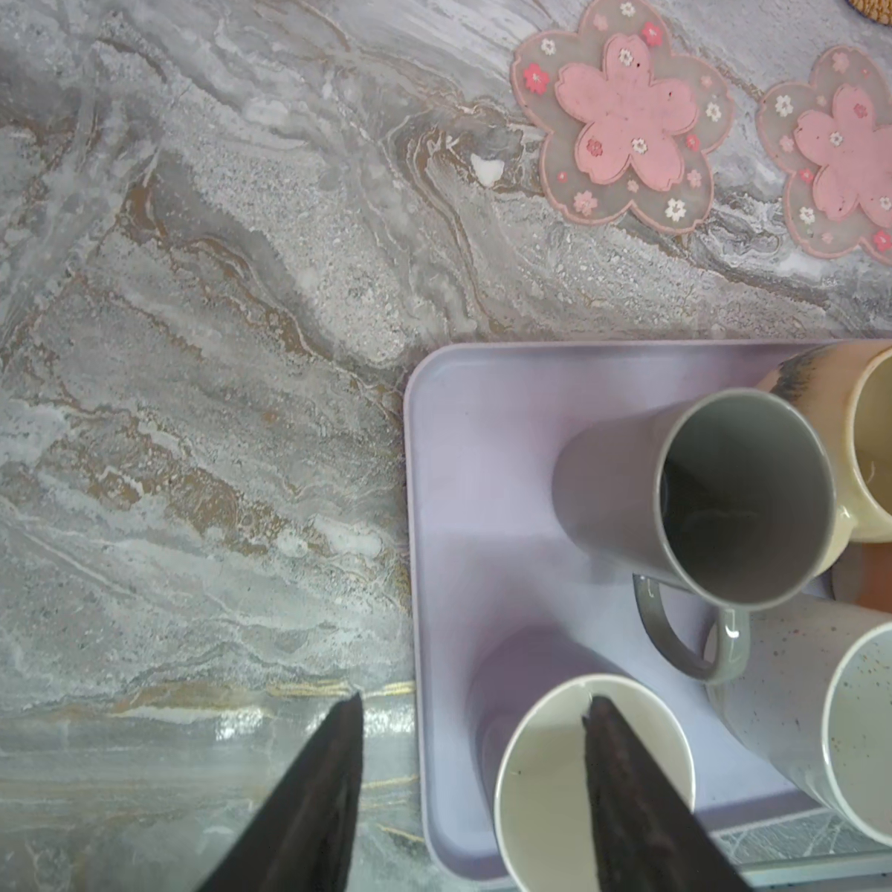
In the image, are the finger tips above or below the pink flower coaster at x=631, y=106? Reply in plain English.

The finger tips appear below the pink flower coaster at x=631, y=106 in the image.

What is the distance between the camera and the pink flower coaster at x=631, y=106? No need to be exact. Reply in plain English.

I'd estimate 329 millimeters.

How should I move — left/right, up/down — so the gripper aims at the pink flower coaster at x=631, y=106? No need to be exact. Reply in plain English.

Move the gripper 108 millimeters right and 122 millimeters up.

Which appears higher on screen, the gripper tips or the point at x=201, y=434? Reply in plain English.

The point at x=201, y=434 is higher in the photo.

